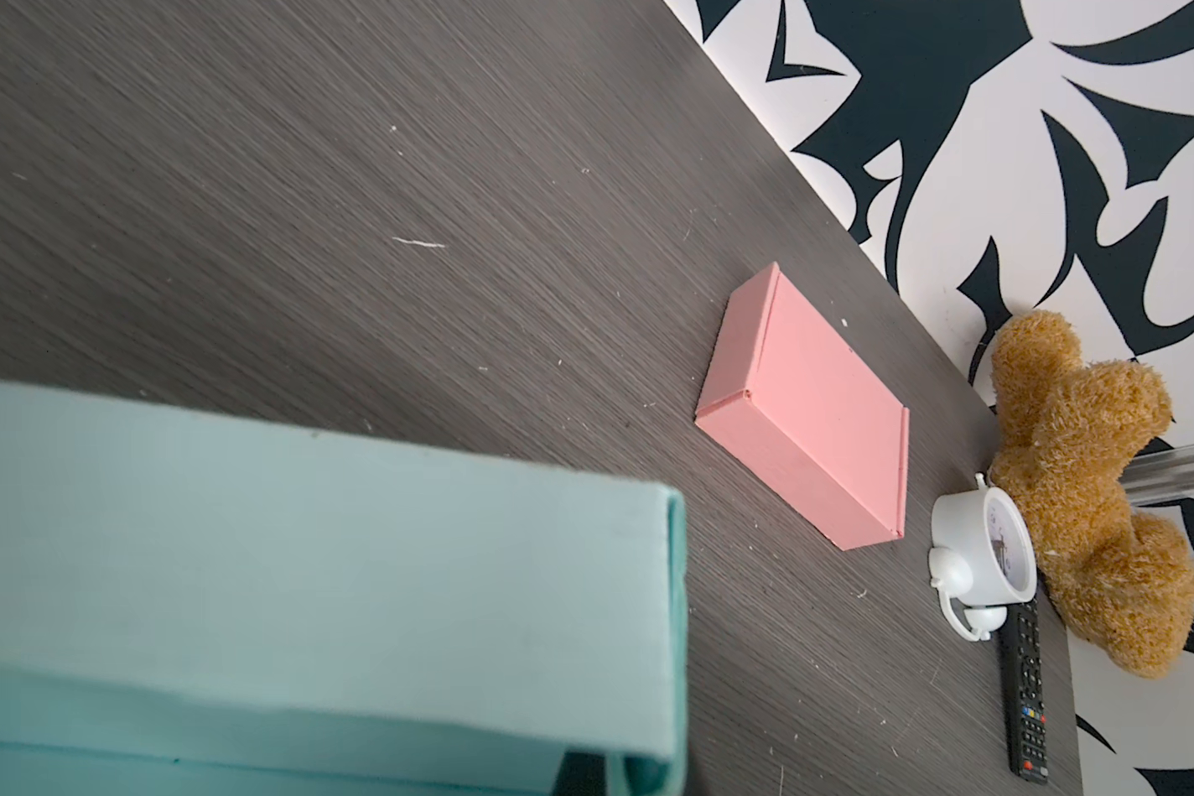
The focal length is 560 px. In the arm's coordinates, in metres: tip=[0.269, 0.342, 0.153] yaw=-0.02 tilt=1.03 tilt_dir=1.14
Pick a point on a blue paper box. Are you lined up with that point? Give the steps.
Blue paper box: at (207, 522)
Spot straight below the gripper: (420, 700)
Error right in the image ~ -0.065 m
Error up in the image ~ 0.020 m
Image right, in the arm's axes = (cos(yaw), sin(yaw)) = (cos(-0.02), sin(-0.02)) = (1.000, -0.020)
Image up, in the arm's axes = (-sin(yaw), cos(yaw)) = (0.020, 1.000)
Move = error right * image right + error up * image up = -0.065 * (1.000, -0.020) + 0.020 * (0.020, 1.000) = (-0.065, 0.021) m
Goal = tip + move = (0.269, 0.342) + (-0.065, 0.021) = (0.204, 0.363) m
Distance to move = sqrt((-0.065)**2 + 0.021**2) = 0.068 m
Lined up (within 0.02 m)? 0.068 >= 0.02, so no
